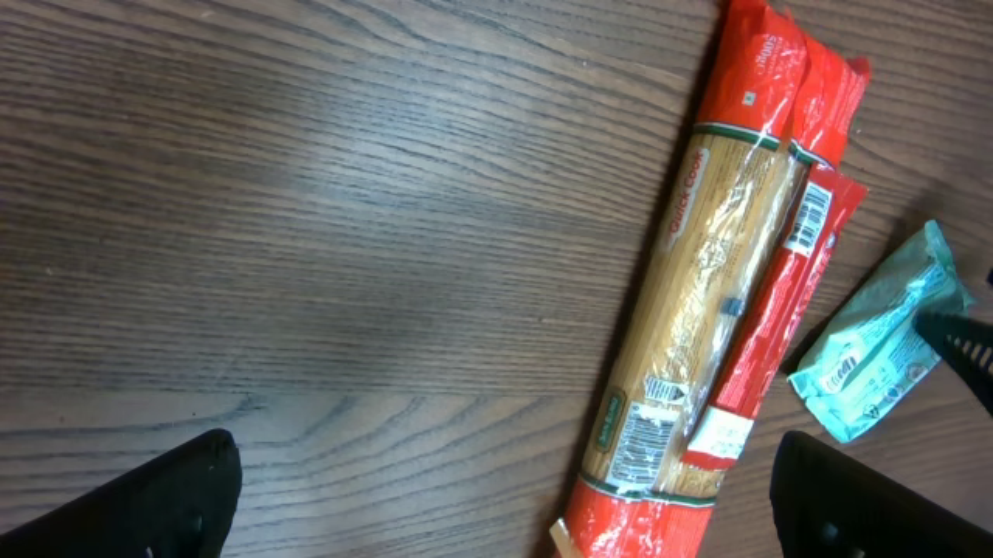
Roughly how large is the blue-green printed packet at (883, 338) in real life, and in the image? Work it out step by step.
Real span: about 12.0 cm
Endpoints: (812, 410), (954, 269)
Span in the image = sqrt((954 - 812)^2 + (410 - 269)^2) = 200 px
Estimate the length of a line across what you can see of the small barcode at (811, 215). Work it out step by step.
Real span: about 3.2 cm
Endpoints: (798, 251), (822, 187)
Span in the image = sqrt((822 - 798)^2 + (251 - 187)^2) = 68 px
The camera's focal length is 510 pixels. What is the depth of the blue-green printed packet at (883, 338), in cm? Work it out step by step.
Distance = focal length * real span / span in the image = 510 * 12.0 / 200 = 30.6 cm
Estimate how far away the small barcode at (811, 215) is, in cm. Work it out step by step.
Distance = focal length * real span / span in the image = 510 * 3.2 / 68 = 24.0 cm
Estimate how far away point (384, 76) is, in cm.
19.3
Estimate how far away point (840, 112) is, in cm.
23.8
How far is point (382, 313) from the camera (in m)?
0.214
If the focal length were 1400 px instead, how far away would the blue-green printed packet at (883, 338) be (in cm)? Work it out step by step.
Distance = focal length * real span / span in the image = 1400 * 12.0 / 200 = 84.0 cm
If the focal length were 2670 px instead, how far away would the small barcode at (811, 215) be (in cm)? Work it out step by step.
Distance = focal length * real span / span in the image = 2670 * 3.2 / 68 = 125.6 cm
